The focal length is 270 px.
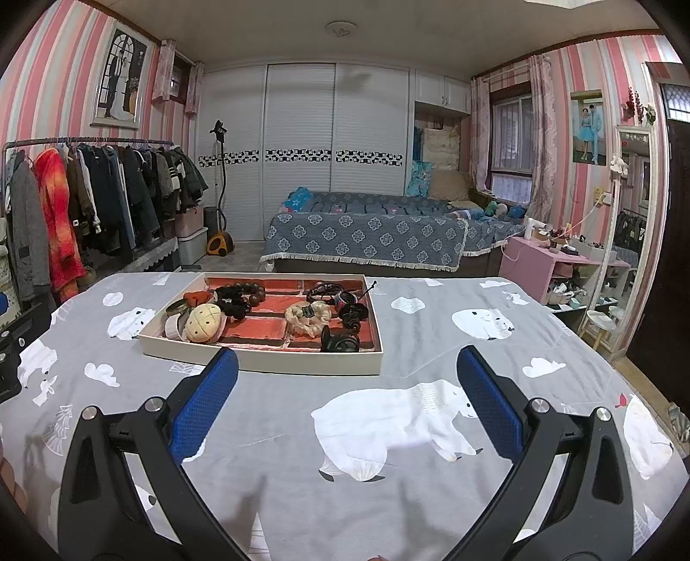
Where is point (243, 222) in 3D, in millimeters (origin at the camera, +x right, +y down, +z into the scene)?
(-1409, -727, 3490)

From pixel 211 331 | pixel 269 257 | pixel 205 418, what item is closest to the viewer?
pixel 205 418

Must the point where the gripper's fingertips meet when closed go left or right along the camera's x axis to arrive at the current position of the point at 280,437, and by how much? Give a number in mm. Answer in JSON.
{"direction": "left", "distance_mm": 60}

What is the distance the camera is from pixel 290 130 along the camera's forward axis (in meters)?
3.106

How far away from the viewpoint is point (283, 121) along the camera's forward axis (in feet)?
10.004

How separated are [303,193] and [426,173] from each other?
5.792ft

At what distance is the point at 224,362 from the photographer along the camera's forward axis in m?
0.090

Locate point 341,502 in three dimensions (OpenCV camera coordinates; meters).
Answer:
(-0.002, 0.176, 0.150)

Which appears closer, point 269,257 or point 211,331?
point 211,331

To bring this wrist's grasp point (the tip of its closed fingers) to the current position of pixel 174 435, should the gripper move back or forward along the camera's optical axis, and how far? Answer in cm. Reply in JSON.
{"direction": "back", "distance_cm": 7.8}

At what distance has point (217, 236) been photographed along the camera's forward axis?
3014 mm

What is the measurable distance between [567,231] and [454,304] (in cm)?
197.2

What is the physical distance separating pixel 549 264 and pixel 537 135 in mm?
1440

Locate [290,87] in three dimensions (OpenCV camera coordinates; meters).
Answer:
(-0.725, -2.486, 2.866)

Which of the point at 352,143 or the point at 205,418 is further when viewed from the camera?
the point at 352,143

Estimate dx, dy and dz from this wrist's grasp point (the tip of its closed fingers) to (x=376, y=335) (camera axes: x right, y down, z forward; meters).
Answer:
(0.041, 0.043, 0.210)

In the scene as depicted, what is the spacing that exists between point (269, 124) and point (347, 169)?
4.074ft

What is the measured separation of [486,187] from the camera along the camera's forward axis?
307.6 centimetres

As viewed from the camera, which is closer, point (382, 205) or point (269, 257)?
point (269, 257)

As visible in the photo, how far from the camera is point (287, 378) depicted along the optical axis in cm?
29.0

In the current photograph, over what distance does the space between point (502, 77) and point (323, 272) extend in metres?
3.247

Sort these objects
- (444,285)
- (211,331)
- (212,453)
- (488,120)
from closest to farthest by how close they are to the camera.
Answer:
(212,453) < (211,331) < (444,285) < (488,120)

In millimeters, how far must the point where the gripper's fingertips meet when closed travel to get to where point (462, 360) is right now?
58

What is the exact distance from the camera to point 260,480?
0.164m

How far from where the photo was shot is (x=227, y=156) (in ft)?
10.279

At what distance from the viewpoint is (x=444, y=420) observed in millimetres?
225

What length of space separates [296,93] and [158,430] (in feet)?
12.479
